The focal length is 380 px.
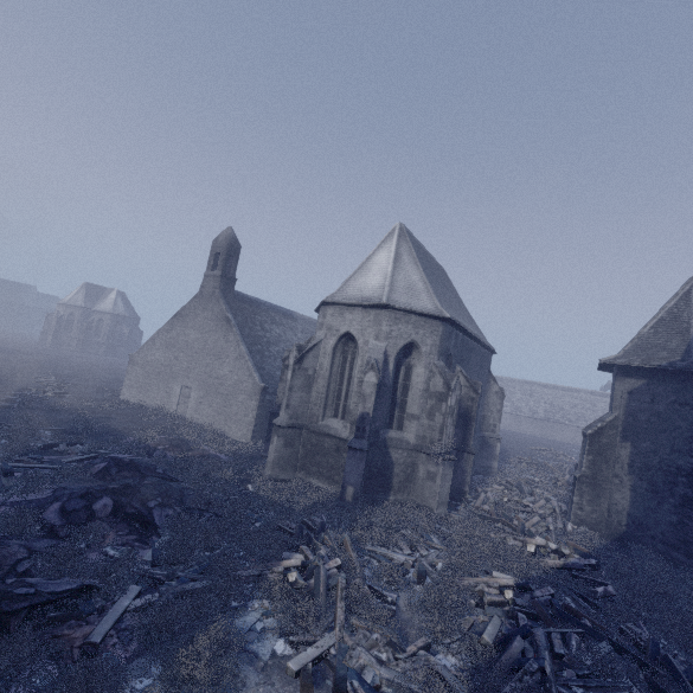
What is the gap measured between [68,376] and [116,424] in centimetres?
1972

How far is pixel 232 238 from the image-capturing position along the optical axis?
25.9m

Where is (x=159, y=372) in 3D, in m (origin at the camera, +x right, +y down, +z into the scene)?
(-13.00, 1.78, 26.78)

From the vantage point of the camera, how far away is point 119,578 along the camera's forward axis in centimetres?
746

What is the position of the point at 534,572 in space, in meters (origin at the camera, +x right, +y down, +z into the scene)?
(5.20, 6.22, 10.49)

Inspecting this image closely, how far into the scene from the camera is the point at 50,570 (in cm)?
724

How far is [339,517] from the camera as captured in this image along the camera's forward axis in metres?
12.4

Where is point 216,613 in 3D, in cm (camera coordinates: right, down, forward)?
(-238, 489, 716)

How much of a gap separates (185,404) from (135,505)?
16029 mm

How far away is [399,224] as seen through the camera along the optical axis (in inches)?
705

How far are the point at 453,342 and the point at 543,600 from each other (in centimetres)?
995

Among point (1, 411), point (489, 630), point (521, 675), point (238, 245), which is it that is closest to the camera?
point (521, 675)

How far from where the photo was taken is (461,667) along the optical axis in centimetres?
626

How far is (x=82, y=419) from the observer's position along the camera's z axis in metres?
19.4

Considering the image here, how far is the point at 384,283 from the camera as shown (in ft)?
50.9

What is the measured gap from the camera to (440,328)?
1540cm

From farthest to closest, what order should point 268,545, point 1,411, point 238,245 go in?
point 238,245 → point 1,411 → point 268,545

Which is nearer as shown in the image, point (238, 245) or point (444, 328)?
point (444, 328)

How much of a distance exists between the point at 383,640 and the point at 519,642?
2473 millimetres

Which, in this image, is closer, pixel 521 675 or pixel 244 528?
pixel 521 675

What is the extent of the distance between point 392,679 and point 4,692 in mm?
5069

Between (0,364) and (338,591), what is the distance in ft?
135

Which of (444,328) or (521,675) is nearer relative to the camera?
(521,675)
